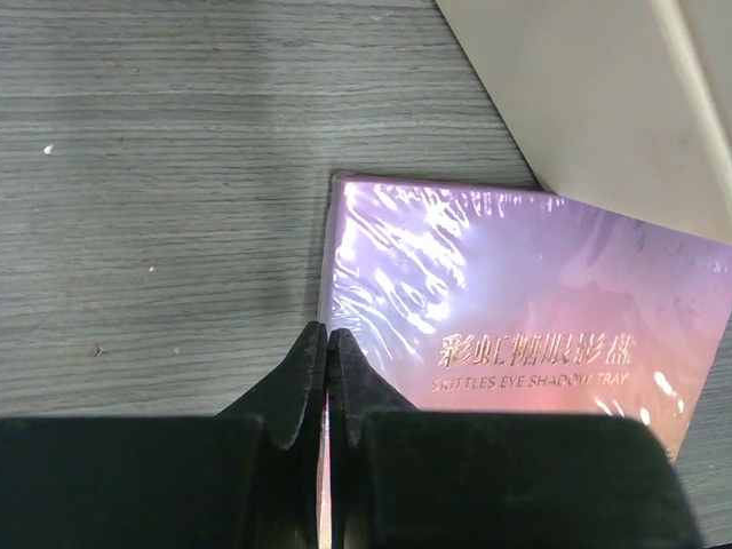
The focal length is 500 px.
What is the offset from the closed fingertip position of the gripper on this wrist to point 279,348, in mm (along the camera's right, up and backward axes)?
(-18, -8, -27)

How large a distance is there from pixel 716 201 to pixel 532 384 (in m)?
0.102

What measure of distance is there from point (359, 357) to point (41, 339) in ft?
0.362

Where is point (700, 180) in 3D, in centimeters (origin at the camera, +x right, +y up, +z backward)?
(7.6, 2.1, -11.7)

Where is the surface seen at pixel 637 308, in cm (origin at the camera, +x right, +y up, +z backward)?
(10.9, -1.4, -20.5)

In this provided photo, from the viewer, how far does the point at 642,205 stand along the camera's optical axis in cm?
14.2

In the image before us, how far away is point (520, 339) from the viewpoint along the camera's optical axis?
0.191 meters

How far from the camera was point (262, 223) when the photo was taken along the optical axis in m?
0.160

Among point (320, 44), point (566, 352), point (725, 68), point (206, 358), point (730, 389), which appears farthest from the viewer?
point (730, 389)

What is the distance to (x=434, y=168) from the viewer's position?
0.557ft

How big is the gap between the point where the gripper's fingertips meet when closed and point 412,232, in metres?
0.048

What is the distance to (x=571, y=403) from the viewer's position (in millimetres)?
208

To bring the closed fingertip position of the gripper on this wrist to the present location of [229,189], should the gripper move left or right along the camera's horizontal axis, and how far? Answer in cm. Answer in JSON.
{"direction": "left", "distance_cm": 3.0}

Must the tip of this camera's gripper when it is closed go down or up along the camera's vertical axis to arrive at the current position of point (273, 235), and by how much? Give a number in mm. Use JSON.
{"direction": "up", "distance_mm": 32}

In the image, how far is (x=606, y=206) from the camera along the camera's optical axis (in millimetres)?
157

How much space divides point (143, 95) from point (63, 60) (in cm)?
2.2

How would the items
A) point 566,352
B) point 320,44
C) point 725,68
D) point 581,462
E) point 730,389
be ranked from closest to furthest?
point 581,462, point 725,68, point 320,44, point 566,352, point 730,389

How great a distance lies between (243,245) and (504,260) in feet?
0.303

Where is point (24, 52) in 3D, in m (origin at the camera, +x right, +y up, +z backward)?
(-0.093, 0.061, -0.127)

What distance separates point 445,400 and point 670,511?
0.531 ft

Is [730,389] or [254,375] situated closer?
[254,375]

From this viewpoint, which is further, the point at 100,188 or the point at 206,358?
the point at 206,358

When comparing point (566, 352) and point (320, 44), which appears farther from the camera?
point (566, 352)

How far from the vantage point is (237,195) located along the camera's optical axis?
0.155 meters

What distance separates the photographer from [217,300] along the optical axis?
0.164 metres

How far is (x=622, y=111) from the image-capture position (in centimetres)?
12.4

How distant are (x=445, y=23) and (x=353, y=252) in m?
0.077
